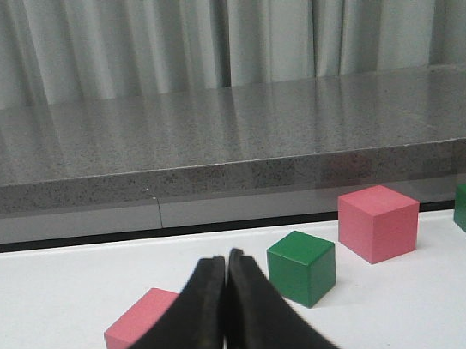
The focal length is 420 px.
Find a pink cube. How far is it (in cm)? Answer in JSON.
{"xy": [378, 216], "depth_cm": 44.1}
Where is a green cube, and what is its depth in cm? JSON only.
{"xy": [302, 259], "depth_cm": 39.7}
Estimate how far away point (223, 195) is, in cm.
55.3
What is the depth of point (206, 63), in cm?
111.9
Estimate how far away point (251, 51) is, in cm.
112.1
